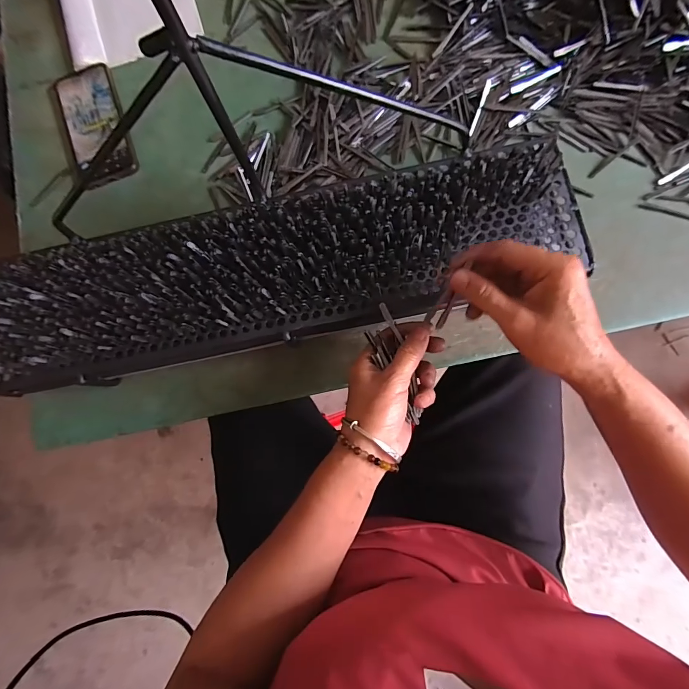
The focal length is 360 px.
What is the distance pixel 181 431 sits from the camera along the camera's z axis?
1049 mm

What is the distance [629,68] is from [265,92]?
426 millimetres

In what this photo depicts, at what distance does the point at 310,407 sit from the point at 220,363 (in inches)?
5.91

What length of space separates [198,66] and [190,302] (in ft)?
0.608

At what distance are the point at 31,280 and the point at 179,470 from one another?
0.817m

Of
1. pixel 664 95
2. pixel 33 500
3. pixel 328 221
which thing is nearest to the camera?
pixel 328 221

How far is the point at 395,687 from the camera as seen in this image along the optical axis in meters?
0.196

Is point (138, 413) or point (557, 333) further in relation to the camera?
point (138, 413)

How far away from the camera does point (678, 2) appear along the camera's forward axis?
38.1 cm

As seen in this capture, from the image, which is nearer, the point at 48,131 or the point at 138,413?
the point at 138,413

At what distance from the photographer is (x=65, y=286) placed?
35.4 cm

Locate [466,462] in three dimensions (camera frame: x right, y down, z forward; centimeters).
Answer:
(14.5, 14.0, 43.0)

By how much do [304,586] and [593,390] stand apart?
0.850 feet

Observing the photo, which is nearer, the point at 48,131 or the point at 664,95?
the point at 664,95

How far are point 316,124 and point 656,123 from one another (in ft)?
1.286

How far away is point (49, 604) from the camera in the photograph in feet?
3.310

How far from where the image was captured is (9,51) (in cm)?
49.8

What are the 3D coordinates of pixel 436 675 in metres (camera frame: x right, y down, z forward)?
(0.050, 0.182, 0.199)

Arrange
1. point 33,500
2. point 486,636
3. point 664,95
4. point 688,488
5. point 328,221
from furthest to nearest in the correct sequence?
point 33,500 > point 664,95 > point 328,221 > point 688,488 > point 486,636

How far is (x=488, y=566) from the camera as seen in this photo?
32.2 centimetres

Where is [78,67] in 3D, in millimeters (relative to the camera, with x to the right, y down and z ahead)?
(-352, -367, 478)

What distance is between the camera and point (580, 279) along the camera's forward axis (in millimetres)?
244

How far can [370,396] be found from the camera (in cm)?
29.1
